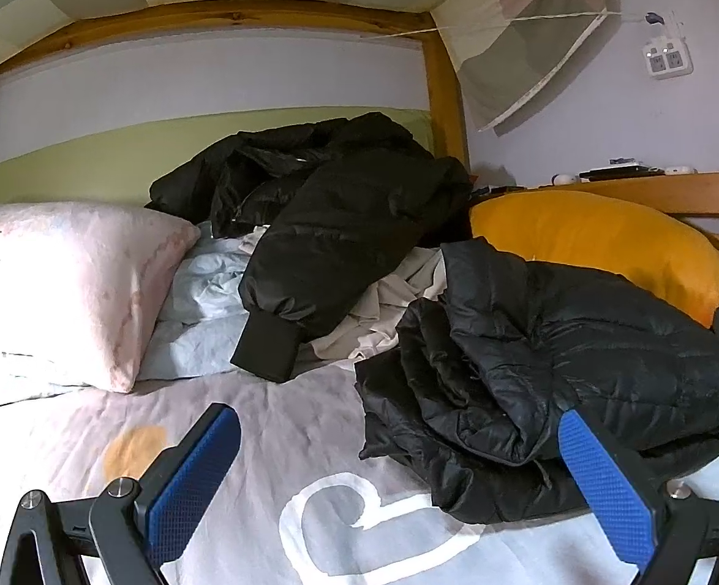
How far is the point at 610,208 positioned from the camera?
1.545ft

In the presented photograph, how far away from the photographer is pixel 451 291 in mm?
234

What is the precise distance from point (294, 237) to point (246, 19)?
2.571 feet

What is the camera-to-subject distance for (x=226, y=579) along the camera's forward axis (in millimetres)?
165

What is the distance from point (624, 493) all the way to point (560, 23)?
0.896 meters

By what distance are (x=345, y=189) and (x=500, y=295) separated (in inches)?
17.80

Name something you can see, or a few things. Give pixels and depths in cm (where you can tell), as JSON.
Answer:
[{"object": "grey bedsheet", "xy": [252, 581], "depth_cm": 16.5}, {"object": "pink pillow", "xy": [43, 281]}, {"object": "black quilted puffer jacket", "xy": [557, 373], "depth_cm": 17.6}]

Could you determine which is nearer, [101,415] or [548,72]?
[101,415]

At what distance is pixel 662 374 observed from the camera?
161 mm

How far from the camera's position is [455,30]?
2.921 ft

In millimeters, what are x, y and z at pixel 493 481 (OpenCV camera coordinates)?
(66, 96, 164)

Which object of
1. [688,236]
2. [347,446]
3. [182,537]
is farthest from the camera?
[688,236]

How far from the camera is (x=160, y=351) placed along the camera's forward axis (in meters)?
0.532

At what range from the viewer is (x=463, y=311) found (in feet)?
0.728

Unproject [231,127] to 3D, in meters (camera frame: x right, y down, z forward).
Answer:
(-0.352, -0.441, 0.907)

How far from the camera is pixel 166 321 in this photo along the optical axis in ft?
1.996

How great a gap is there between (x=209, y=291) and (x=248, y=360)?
20.1cm

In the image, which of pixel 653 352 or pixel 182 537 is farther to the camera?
pixel 653 352
